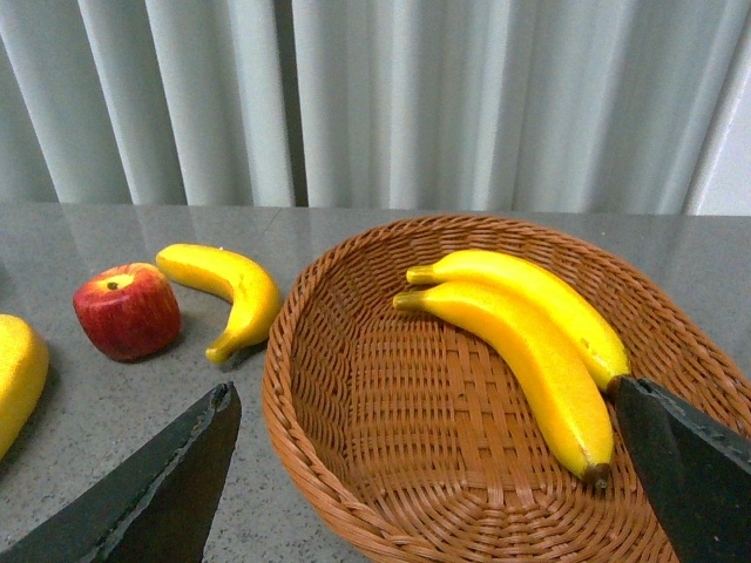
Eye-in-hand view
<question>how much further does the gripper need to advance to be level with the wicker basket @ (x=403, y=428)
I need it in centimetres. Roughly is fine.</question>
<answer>13 cm.</answer>
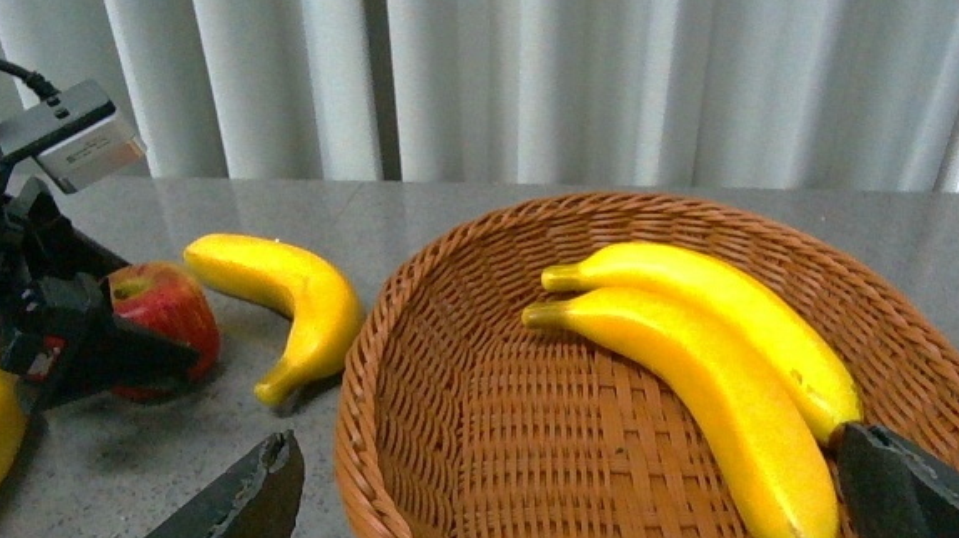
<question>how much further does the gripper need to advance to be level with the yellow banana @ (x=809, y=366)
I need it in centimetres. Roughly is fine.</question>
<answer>17 cm.</answer>
